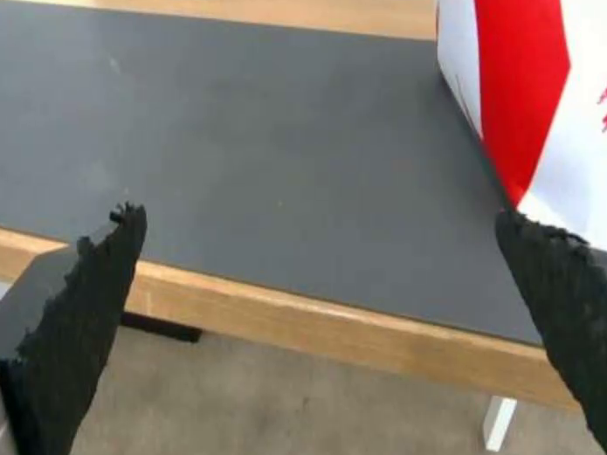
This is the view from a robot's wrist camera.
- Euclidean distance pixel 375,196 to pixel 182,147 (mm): 155
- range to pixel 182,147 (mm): 339
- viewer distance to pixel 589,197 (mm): 231
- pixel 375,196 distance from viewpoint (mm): 308
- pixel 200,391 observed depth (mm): 1174
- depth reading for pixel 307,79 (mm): 448
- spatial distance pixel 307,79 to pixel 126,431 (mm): 949
